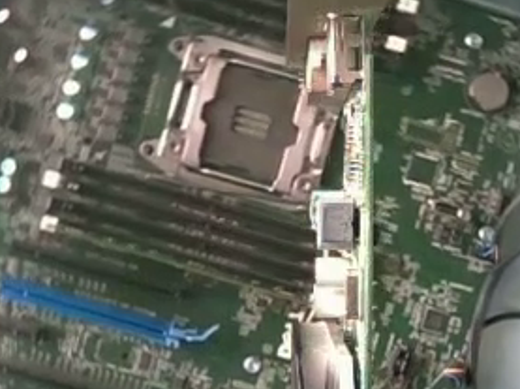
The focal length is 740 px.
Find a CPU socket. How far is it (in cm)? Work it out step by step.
Position in the image: (246, 130)
Opposite edges: (170, 99), (328, 148)
Span in pixels = √((328 - 170)² + (148 - 99)²) = 165 px
Actual span ≈ 8.4 cm
Depth = focal length × actual span / span in pixels = 740 × 8.4 / 165 = 37.7 cm
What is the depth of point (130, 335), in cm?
38.5
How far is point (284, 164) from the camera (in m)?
0.380
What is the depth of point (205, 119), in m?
0.381
